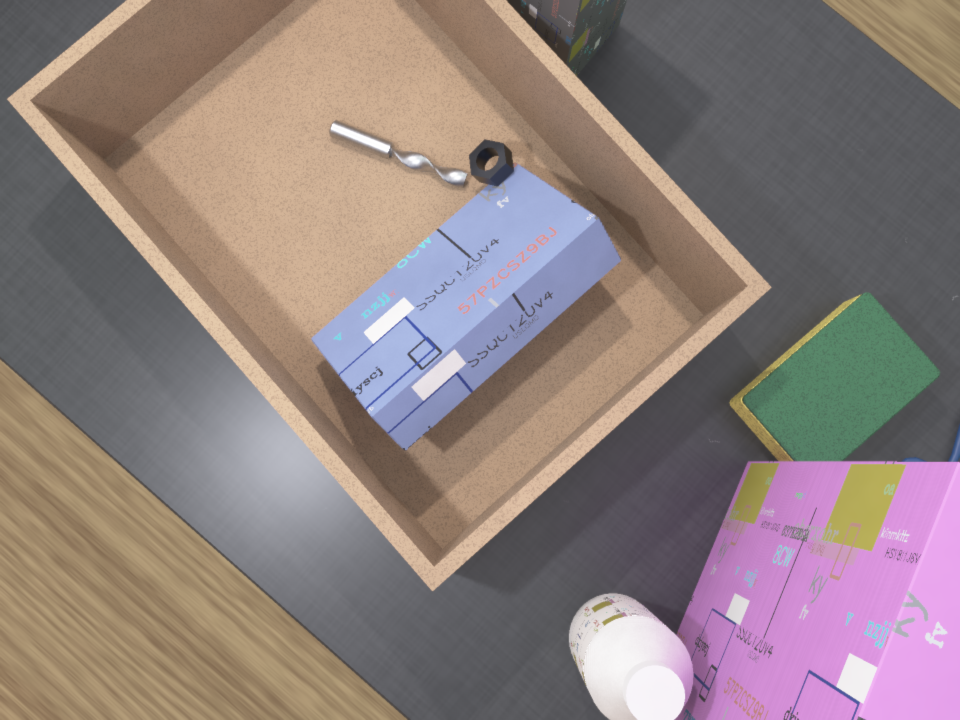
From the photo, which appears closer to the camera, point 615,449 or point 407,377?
point 407,377

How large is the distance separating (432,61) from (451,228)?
0.443 feet

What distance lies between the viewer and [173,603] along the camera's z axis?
148.7 centimetres

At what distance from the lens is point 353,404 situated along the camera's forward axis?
69.0 centimetres

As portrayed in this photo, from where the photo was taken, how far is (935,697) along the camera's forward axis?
0.375m

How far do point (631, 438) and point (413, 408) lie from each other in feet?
0.552

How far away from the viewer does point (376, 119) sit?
710 millimetres

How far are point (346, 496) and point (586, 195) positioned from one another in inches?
10.52

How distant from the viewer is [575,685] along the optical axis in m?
0.674

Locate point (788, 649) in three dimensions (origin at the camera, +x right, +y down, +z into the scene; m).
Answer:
(0.145, 0.136, 0.471)

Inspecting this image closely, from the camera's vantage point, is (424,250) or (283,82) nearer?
(424,250)

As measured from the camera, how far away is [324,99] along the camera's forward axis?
28.02 inches

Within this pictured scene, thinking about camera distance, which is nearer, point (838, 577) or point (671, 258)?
point (838, 577)

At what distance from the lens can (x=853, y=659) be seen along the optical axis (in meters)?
0.400

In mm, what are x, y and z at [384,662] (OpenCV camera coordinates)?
(-64, 203, 676)

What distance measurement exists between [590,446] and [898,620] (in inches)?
8.66

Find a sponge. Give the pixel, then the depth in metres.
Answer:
(835, 385), 0.654 metres

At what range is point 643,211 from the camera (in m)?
0.639

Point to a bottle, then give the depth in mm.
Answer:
[630,660], 537 mm
